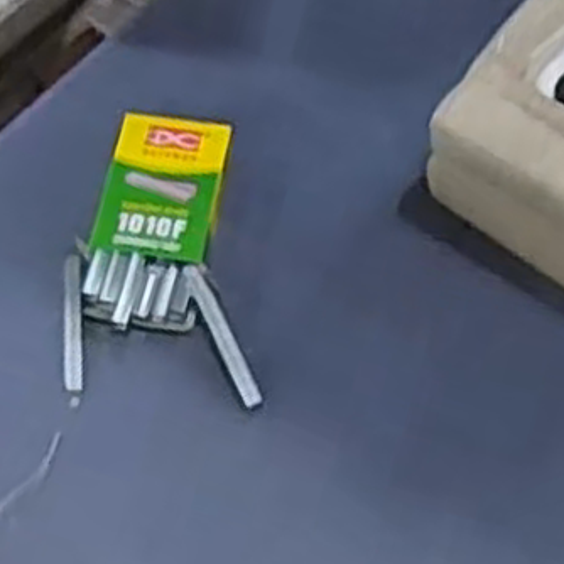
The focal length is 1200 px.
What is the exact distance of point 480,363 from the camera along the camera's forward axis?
30.24 inches

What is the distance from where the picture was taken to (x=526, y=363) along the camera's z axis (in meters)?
0.77

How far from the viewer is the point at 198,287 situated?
2.585 ft

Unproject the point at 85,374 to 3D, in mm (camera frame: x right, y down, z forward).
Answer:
(-125, 59, 772)

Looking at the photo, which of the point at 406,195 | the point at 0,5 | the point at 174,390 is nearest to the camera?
the point at 174,390

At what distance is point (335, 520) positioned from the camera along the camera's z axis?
0.72 m

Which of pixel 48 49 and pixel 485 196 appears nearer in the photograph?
pixel 485 196

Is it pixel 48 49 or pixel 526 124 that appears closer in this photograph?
pixel 526 124

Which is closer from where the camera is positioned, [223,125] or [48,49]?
[223,125]

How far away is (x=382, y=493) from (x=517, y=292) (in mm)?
170

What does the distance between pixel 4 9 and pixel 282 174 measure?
28.5cm

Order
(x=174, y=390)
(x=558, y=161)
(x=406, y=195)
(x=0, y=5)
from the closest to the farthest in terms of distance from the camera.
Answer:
(x=558, y=161) → (x=174, y=390) → (x=406, y=195) → (x=0, y=5)

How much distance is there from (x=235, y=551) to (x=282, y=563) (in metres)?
0.03

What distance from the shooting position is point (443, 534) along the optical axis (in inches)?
28.06

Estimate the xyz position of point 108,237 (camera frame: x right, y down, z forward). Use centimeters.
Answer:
(-11.3, -2.9, 79.5)

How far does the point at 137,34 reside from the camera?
901 mm

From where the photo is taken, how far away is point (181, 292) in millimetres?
786

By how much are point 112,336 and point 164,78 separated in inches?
8.07

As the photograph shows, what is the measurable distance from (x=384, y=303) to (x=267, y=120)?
168 millimetres

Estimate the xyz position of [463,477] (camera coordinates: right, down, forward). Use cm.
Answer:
(11.2, 12.1, 72.8)

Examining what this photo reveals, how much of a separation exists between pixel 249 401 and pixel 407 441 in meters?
0.10

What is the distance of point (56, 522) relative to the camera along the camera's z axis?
728 mm

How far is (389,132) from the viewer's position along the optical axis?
868mm
